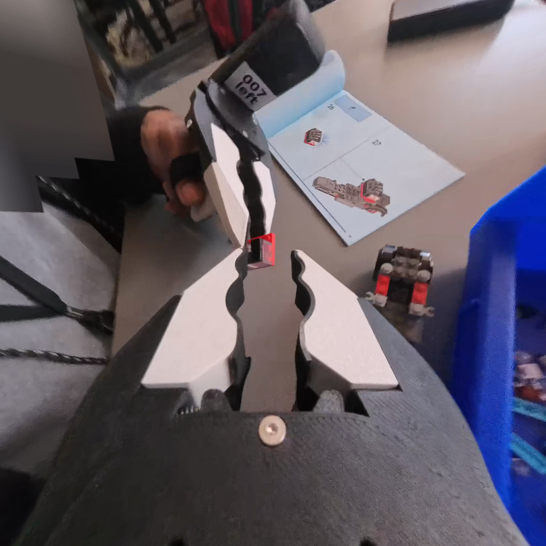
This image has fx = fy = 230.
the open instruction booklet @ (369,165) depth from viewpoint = 9.7 inches
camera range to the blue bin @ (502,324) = 4.8 inches
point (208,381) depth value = 2.6 inches
